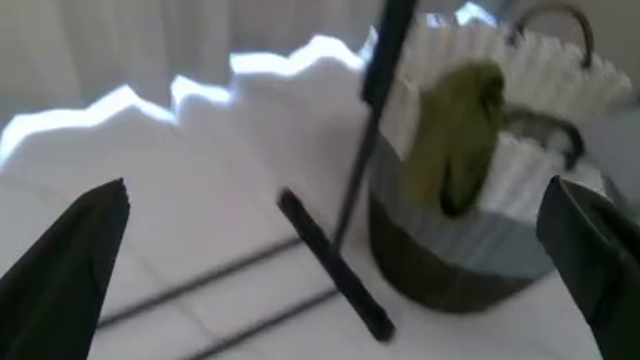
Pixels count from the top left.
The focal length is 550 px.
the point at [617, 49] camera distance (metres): 1.442
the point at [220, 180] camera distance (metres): 1.257
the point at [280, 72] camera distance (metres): 1.535
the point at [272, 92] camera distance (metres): 1.481
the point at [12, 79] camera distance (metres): 1.161
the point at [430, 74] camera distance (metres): 1.051
